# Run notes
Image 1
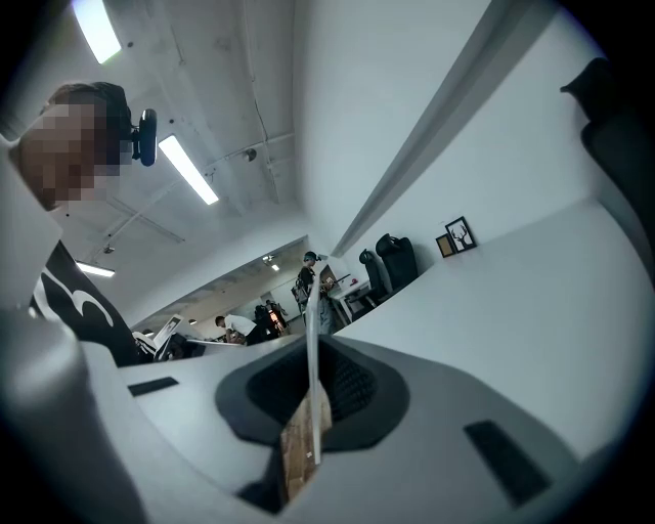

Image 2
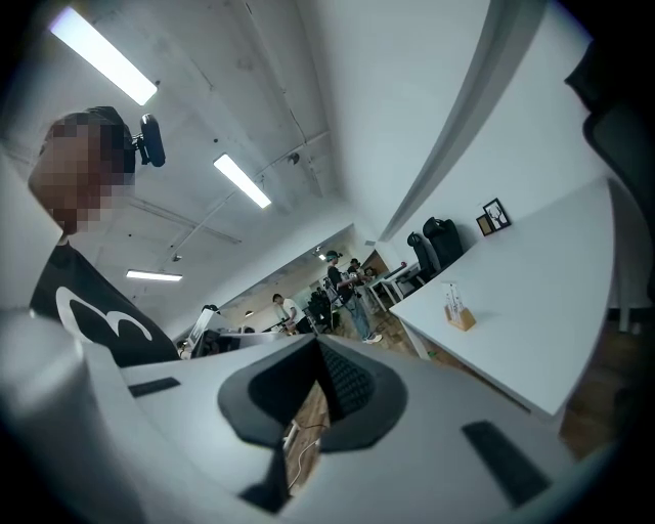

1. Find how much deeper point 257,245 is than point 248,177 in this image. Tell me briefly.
6.3 ft more distance.
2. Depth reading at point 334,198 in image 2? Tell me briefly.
Estimated at 11.2 ft.
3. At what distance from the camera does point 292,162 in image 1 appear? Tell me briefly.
7.4 ft, roughly.
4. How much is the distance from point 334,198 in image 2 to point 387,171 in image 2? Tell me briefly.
Best guess: 7.0 ft.
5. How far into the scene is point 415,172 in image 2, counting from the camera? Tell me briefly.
Depth: 3.4 ft.
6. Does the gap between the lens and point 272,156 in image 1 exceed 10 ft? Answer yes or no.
No
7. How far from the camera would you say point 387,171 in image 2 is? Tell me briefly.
Point 387,171 in image 2 sits about 4.6 ft away.
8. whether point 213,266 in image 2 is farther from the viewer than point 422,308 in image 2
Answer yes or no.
Yes
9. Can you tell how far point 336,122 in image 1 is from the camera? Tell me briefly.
About 3.3 ft from the camera.
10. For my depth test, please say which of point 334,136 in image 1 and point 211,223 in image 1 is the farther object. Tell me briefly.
It's point 211,223 in image 1.
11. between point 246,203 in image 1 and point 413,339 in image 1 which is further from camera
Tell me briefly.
The farther one is point 246,203 in image 1.
